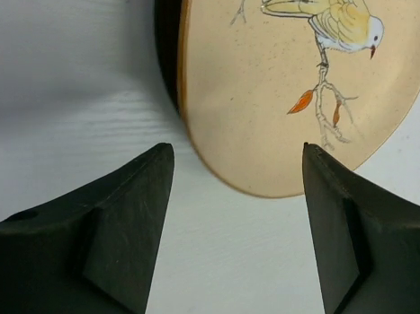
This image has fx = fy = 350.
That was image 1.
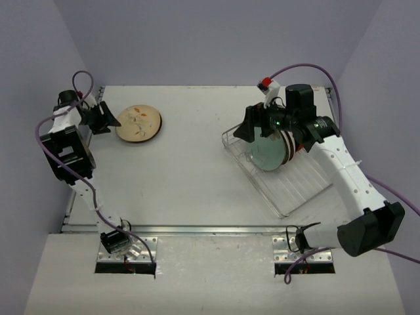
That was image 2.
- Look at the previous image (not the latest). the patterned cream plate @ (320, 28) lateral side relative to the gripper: right
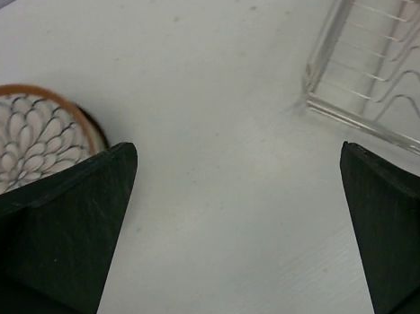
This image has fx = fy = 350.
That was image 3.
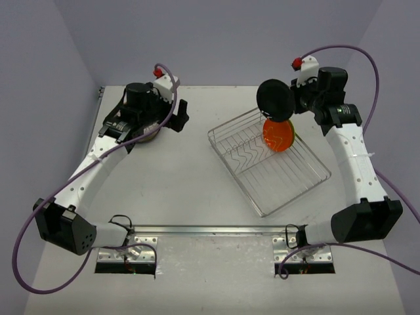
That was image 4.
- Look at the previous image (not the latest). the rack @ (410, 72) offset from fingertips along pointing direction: 9.7 inches
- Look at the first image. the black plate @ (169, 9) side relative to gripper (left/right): left
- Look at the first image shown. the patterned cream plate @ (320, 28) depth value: 8.2 inches
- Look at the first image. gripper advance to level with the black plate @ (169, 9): 2.6 inches
